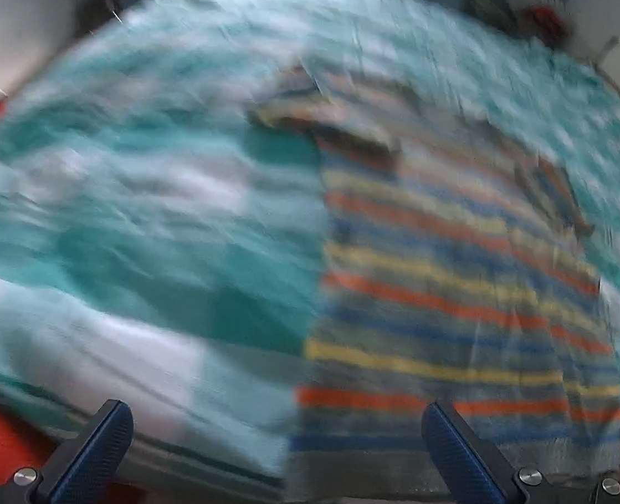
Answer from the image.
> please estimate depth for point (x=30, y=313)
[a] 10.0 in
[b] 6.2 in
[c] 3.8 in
[b]
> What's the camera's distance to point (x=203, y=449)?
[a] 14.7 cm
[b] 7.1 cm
[a]
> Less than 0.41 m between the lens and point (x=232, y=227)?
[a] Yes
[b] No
[a]
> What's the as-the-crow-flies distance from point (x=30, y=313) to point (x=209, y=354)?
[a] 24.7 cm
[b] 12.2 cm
[b]
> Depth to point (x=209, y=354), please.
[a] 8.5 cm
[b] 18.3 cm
[b]
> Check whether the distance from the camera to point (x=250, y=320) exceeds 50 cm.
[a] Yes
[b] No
[b]
